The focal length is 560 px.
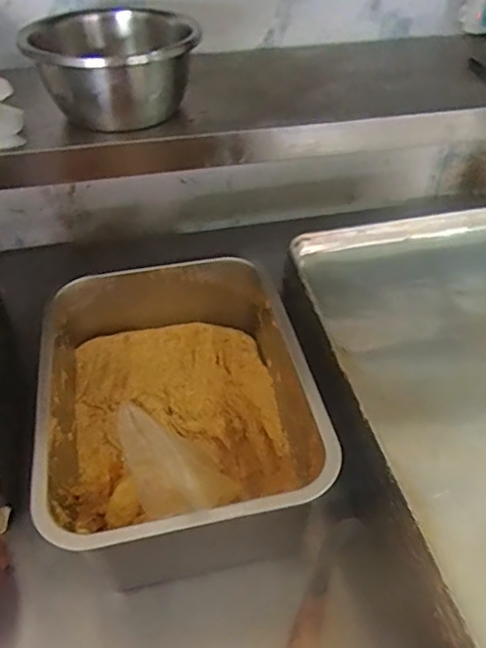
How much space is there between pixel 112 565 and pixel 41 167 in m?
0.419

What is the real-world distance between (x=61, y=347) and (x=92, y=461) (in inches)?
5.37

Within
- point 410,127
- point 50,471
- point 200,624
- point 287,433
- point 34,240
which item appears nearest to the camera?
point 50,471

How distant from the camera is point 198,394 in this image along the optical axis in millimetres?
703

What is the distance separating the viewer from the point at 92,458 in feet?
2.051

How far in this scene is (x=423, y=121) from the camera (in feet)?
2.256

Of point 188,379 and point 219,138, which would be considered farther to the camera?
point 188,379

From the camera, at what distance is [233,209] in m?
1.046

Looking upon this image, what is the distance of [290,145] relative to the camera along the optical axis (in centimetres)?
68.1

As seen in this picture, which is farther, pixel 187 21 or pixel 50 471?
pixel 187 21

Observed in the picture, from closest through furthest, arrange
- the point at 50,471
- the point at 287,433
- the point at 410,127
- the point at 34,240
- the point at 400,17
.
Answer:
1. the point at 50,471
2. the point at 287,433
3. the point at 410,127
4. the point at 400,17
5. the point at 34,240

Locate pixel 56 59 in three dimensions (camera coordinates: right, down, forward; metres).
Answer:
(-0.187, -0.265, 0.568)

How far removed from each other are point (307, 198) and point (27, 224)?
1.644 feet

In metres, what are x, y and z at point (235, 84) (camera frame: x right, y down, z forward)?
(-0.010, -0.325, 0.763)

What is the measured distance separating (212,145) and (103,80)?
0.137 meters

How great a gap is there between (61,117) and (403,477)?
546mm

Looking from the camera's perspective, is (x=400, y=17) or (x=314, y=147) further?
(x=400, y=17)

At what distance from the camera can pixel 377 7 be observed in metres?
0.862

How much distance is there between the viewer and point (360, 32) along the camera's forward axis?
2.952 ft

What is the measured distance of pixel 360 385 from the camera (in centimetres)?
56.7

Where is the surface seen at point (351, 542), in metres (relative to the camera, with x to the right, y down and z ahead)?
(0.109, 0.219, 0.561)

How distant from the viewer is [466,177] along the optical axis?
3.653ft

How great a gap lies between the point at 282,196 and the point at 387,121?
1.253 feet
